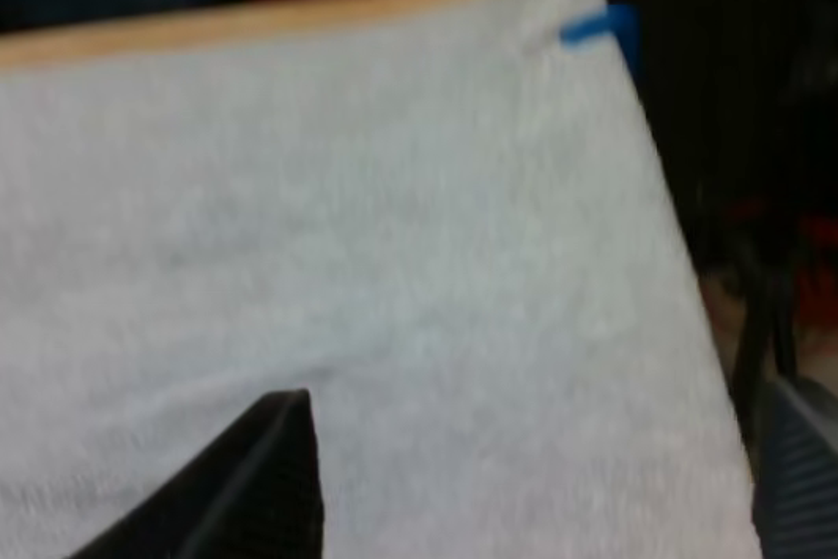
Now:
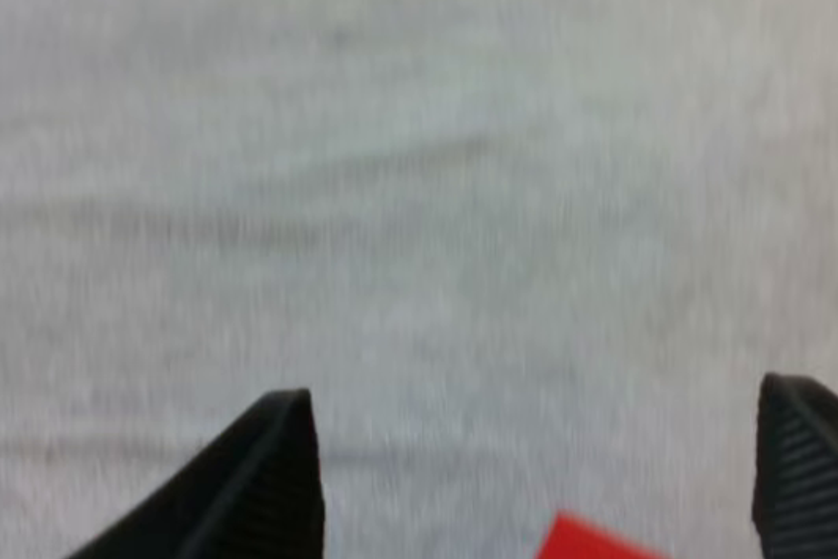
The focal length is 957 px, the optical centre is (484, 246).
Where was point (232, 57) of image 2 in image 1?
[68, 288]
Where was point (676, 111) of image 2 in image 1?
[506, 318]
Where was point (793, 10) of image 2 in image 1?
[601, 202]
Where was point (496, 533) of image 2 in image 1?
out of view
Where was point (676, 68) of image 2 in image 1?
[502, 272]
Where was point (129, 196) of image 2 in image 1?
out of view
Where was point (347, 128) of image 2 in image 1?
[194, 362]
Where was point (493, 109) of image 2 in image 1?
[336, 329]
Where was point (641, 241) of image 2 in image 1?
[486, 465]
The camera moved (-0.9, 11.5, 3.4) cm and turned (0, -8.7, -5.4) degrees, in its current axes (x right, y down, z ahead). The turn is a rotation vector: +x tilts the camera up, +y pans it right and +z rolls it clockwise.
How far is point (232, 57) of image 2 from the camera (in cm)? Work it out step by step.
In image 1: (68, 288)
Lens distortion: small
Without the rotation = (68, 288) rotated by (0, 8.7, 5.4) degrees = (229, 255)
Disparity in y = 255 - 57 = 198 px
Pixels from centre = 255 - 246 = 9 px
Depth = (focal length * move down - pixels from centre * move ahead) / disparity = (957 * 11.5 - 9 * 3.4) / 198 = (11005.5 - 30.6) / 198 = 10974.9 / 198 = 55.4 cm
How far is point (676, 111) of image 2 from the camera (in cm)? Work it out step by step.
In image 1: (506, 318)
Lens distortion: small
Without the rotation = (506, 318) rotated by (0, 8.7, 5.4) degrees = (646, 328)
Disparity in y = 328 - 111 = 217 px
Pixels from centre = 328 - 246 = 82 px
Depth = (focal length * move down - pixels from centre * move ahead) / disparity = (957 * 11.5 - 82 * 3.4) / 217 = (11005.5 - 278.8) / 217 = 10726.7 / 217 = 49.4 cm
